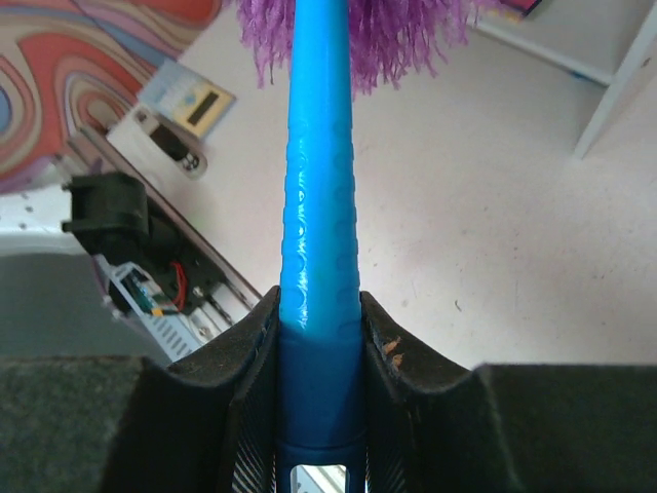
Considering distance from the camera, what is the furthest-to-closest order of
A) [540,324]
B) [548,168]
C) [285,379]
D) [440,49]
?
[440,49] > [548,168] > [540,324] > [285,379]

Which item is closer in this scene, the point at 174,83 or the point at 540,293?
the point at 540,293

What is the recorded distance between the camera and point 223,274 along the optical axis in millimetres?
508

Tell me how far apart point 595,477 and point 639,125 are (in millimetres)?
523

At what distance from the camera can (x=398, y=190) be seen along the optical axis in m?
0.479

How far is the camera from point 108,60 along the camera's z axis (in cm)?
64.9

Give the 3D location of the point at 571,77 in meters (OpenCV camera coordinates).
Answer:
(0.280, -0.199, 0.462)

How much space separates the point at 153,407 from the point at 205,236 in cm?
51.9

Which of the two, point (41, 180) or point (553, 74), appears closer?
point (553, 74)

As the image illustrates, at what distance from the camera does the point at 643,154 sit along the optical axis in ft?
1.359

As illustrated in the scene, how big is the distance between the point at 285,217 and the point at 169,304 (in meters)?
0.441

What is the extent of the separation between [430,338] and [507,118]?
269 mm

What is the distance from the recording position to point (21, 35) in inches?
21.88

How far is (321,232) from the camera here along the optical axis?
0.107 meters

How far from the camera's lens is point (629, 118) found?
1.407ft

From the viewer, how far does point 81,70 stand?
2.072 ft

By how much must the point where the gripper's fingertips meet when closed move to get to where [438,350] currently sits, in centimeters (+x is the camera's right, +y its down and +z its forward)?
(11.5, 8.4, 26.2)

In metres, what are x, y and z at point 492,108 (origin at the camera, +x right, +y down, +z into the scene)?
(0.195, -0.169, 0.478)

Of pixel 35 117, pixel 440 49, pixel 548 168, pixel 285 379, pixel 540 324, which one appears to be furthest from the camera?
pixel 35 117

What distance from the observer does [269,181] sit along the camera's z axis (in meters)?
0.536

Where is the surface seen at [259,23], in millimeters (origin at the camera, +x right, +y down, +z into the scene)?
(-26, -86, 153)

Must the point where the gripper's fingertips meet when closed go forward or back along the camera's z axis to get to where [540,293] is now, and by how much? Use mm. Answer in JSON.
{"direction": "forward", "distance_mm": 252}

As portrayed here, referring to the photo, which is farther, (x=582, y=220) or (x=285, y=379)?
(x=582, y=220)

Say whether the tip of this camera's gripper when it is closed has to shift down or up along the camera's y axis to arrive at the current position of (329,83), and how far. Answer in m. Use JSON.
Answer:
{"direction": "up", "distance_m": 0.064}

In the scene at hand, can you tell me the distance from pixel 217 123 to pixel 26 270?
1.206ft

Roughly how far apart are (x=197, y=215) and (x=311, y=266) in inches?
19.01

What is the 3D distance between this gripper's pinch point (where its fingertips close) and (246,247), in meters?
0.379
